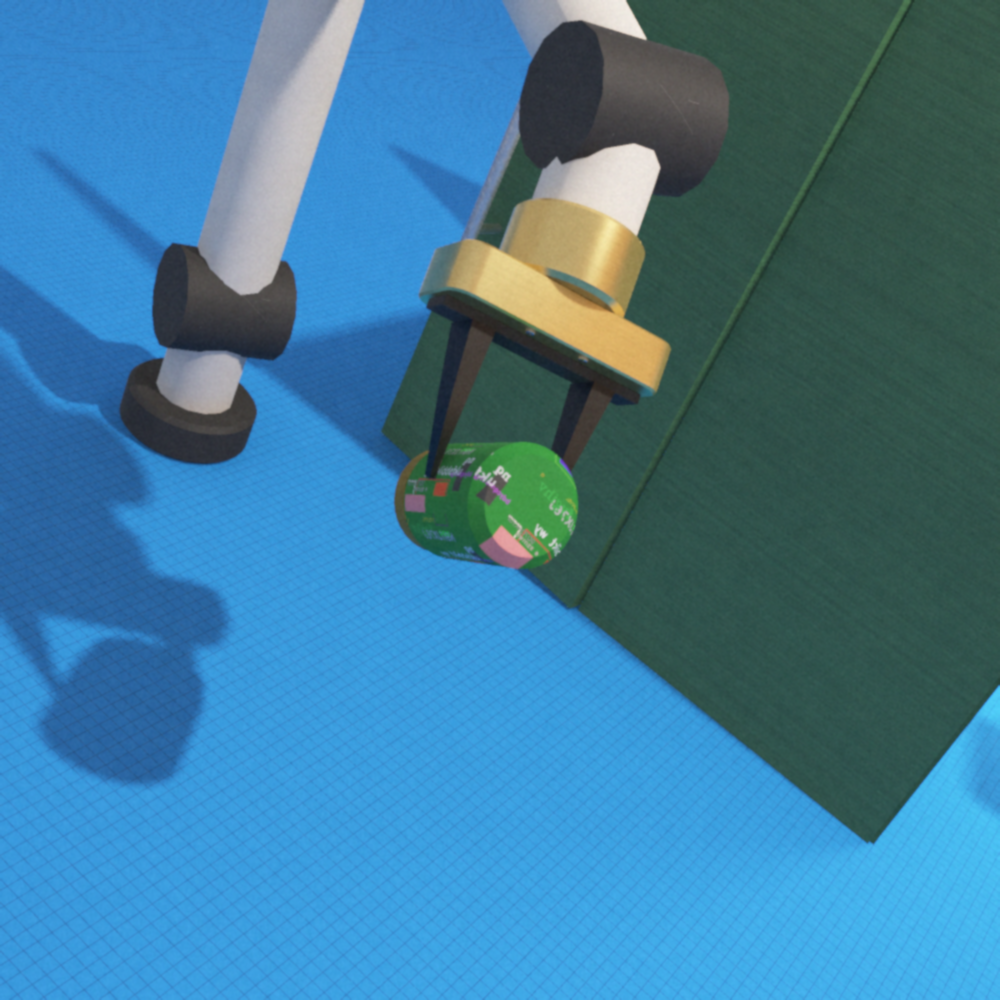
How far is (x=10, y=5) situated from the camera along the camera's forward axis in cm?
166.1

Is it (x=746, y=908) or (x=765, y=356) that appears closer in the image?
(x=746, y=908)

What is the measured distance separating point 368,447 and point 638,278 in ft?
0.98

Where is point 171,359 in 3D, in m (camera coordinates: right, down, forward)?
(-0.246, -0.105, 1.031)

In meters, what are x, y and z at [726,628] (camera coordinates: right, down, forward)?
(0.168, 0.096, 1.023)

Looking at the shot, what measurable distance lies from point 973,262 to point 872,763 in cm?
35.9

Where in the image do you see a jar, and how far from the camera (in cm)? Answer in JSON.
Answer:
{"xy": [489, 504], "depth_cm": 65.3}

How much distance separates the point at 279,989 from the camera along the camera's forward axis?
71.0cm

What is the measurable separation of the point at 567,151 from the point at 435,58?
62.11 inches

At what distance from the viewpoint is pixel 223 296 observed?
0.99 m

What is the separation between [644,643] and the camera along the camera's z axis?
1068 mm

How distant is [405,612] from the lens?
1.01 meters

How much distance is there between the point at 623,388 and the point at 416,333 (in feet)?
2.20

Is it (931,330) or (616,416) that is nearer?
(931,330)

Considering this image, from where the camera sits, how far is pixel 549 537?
2.197 feet

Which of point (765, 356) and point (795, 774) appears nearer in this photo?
point (765, 356)

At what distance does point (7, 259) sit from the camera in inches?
46.67

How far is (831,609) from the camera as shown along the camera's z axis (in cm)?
97.1
